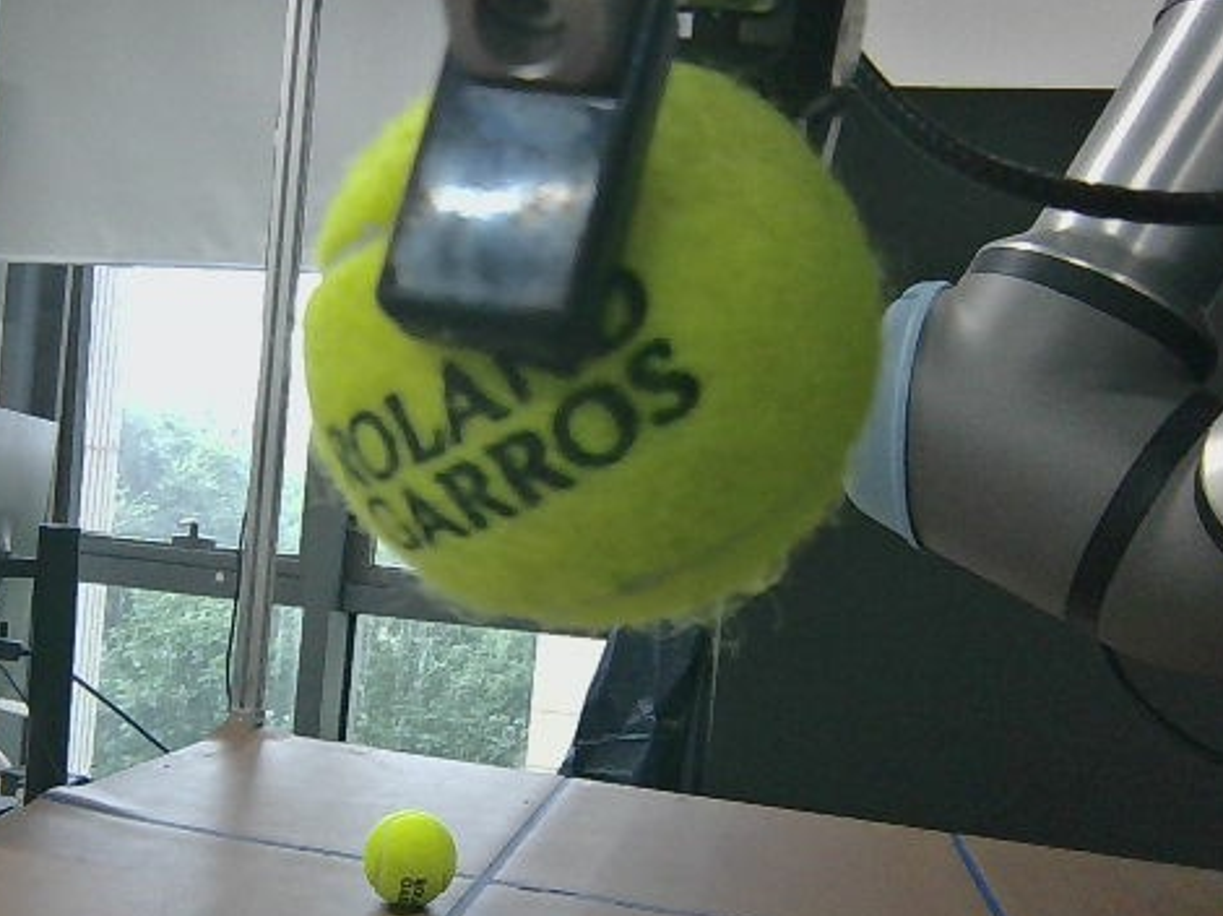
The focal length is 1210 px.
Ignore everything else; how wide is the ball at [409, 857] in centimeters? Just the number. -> 6.7
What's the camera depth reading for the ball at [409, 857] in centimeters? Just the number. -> 85.3
